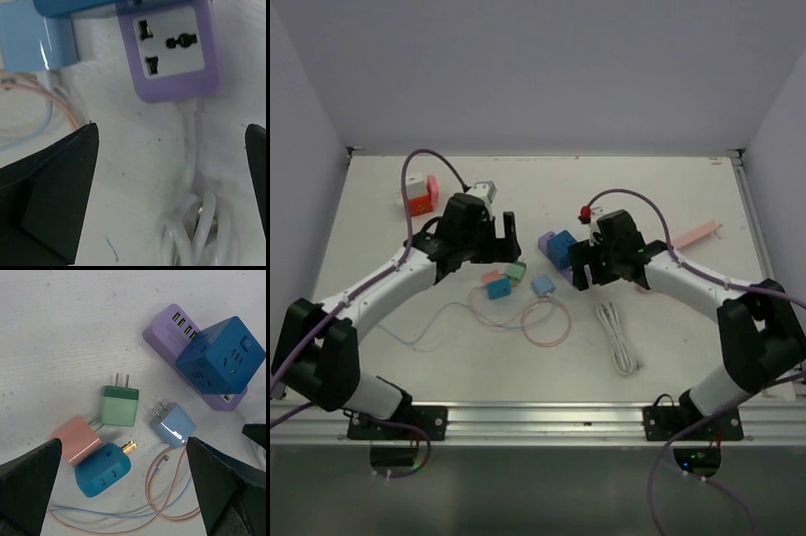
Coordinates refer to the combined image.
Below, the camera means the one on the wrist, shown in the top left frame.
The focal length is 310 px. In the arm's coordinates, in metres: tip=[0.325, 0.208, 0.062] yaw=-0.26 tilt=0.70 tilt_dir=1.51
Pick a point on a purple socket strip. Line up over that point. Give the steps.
Purple socket strip: at (172, 55)
Going straight down, the gripper lands at: (185, 107)
Offset right in the picture ≈ -0.002 m
Offset up in the picture ≈ 0.036 m
Picture right, in the arm's axes = (cos(yaw), sin(yaw)) = (cos(-0.26), sin(-0.26)) = (0.966, -0.257)
Picture up, in the arm's axes = (-sin(yaw), cos(yaw)) = (0.257, 0.966)
Move = offset right · picture right + offset up · picture up = -0.002 · (0.966, -0.257) + 0.036 · (0.257, 0.966) = (0.007, 0.035) m
Goal = tip + move = (0.325, 0.208) + (0.007, 0.035) = (0.332, 0.243) m
Distance to move = √(0.007² + 0.035²) = 0.036 m
Lined up before the move (within 0.02 m)? 0.036 ≥ 0.02, so no
